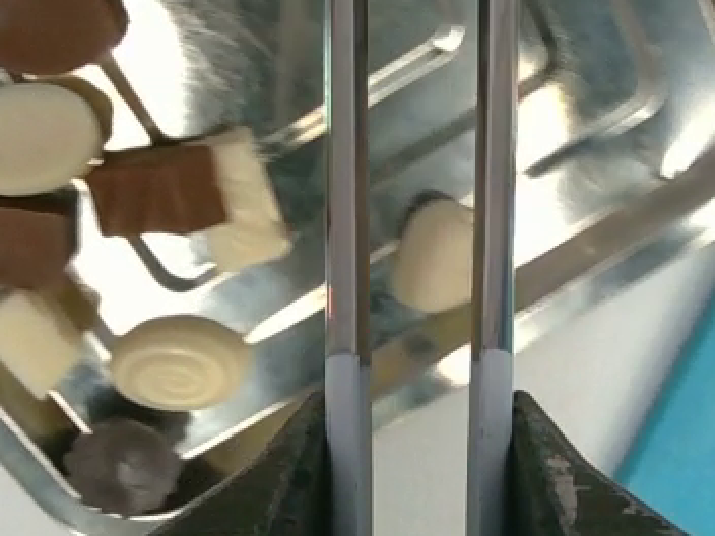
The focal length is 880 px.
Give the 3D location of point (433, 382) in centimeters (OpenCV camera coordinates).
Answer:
(2.3, 3.4, 26.2)

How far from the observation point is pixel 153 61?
0.237 metres

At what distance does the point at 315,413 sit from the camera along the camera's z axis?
12.4 centimetres

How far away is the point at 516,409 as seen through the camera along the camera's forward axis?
124mm

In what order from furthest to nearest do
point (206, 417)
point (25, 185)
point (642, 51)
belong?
point (206, 417) → point (642, 51) → point (25, 185)

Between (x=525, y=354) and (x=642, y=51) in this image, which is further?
(x=525, y=354)

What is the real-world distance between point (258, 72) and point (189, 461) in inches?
4.68

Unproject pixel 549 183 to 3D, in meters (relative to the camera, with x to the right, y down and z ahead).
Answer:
(0.057, -0.025, 0.257)

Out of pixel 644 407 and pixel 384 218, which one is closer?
pixel 384 218

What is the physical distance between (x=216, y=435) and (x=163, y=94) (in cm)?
10.2

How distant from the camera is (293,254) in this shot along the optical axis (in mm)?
256

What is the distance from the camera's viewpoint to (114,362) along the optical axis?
9.90 inches

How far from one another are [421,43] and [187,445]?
5.43 inches

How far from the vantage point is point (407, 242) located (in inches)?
10.00

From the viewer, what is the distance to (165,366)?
24.9 centimetres

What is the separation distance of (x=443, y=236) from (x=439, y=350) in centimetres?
3.5

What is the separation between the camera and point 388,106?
0.808 feet

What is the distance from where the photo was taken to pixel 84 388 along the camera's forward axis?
260mm

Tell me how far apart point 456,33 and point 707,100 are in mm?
79

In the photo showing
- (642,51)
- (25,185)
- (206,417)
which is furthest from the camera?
(206,417)

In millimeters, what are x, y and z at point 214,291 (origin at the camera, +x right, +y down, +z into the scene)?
(-40, 7, 257)

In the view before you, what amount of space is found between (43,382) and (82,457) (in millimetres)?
30
